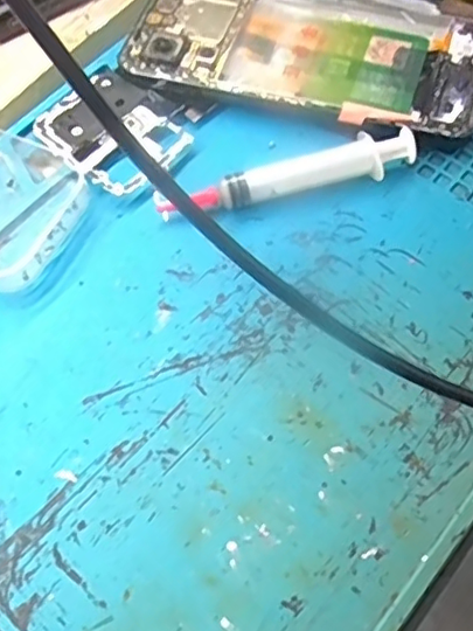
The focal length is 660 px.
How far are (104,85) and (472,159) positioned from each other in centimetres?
16.8

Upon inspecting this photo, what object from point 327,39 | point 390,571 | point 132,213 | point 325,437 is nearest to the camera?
point 390,571

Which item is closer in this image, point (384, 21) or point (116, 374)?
point (116, 374)

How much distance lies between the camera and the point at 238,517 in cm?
21.7

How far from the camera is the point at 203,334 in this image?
0.250 meters

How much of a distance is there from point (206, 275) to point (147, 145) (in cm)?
6.9

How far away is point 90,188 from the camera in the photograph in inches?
10.96

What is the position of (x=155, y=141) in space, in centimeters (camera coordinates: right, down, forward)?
(-3.5, -7.5, 29.0)

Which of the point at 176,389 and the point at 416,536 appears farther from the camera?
the point at 176,389

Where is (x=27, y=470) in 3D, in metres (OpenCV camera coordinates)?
(-0.073, 0.054, 0.228)

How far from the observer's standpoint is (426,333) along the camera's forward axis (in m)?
0.245

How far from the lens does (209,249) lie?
0.879ft

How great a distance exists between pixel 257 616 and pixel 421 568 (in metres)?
0.054

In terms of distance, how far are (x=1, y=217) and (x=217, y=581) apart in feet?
0.552

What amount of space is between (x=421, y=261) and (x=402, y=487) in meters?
0.091

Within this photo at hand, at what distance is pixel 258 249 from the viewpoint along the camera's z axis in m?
0.268

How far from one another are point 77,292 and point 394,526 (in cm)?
14.6

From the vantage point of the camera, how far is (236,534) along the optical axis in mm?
214

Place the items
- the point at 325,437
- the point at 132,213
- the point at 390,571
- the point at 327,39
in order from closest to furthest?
the point at 390,571
the point at 325,437
the point at 132,213
the point at 327,39

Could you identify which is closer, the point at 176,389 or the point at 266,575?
the point at 266,575

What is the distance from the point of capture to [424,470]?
0.221 meters

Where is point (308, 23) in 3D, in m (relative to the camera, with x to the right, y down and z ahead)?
(0.034, -0.136, 0.315)

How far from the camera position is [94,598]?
20.7cm
